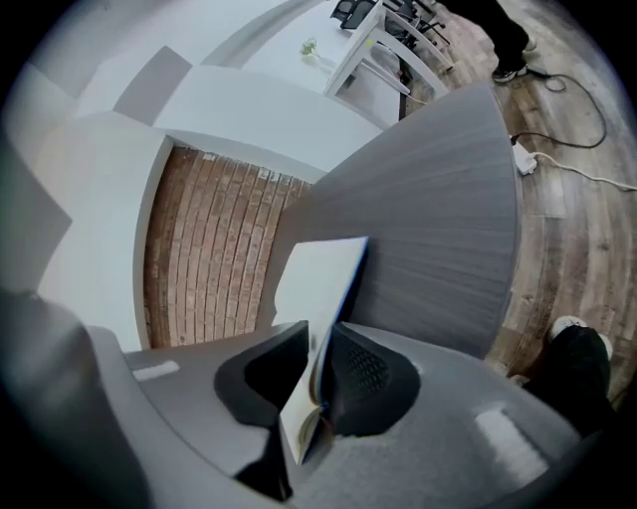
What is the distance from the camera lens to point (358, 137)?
64.3cm

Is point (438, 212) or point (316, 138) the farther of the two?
point (316, 138)

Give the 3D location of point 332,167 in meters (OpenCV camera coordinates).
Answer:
(0.064, -0.380, 0.625)

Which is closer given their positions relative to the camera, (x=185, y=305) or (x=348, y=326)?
(x=348, y=326)

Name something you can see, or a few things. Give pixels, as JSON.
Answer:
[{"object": "notebook", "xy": [324, 273]}]

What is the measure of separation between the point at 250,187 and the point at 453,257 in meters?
0.820

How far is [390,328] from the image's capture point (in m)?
0.073

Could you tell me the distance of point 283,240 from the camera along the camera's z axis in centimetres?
48.0

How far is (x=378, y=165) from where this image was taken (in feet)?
0.370

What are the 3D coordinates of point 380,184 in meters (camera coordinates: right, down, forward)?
(0.048, -0.052, 0.107)

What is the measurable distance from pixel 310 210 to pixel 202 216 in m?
0.666

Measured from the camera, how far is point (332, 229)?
0.550 ft

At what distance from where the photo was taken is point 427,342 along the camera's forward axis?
5.3cm

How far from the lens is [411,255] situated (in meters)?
0.072

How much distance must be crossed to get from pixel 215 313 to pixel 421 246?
948mm

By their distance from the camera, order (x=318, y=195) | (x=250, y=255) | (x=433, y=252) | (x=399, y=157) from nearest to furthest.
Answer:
1. (x=433, y=252)
2. (x=399, y=157)
3. (x=318, y=195)
4. (x=250, y=255)

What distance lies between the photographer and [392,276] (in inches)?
3.18

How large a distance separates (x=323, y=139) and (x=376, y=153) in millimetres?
631
